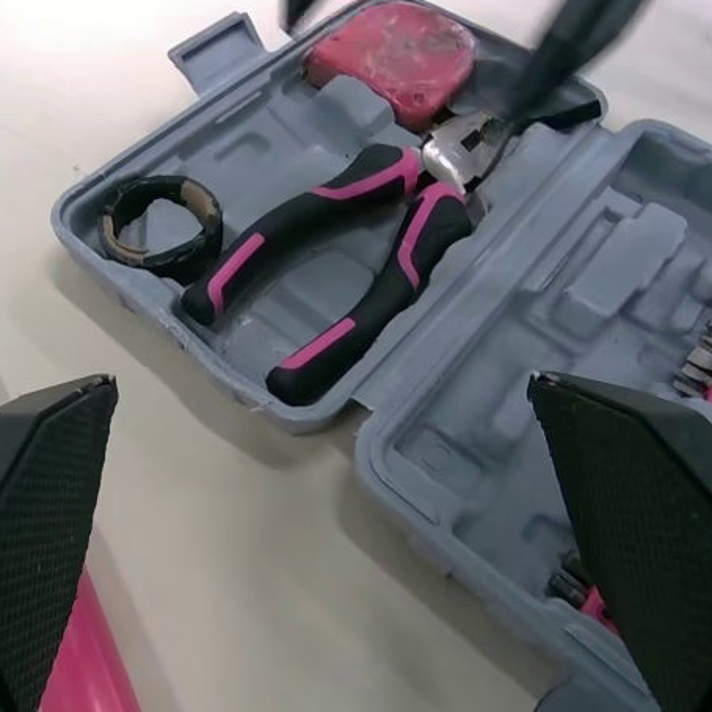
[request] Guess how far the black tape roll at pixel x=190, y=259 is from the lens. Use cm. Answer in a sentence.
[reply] From the lens, the black tape roll at pixel x=190, y=259 is about 20.7 centimetres away.
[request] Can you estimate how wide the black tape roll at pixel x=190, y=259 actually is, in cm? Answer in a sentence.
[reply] Side to side, the width of the black tape roll at pixel x=190, y=259 is about 4.4 centimetres.
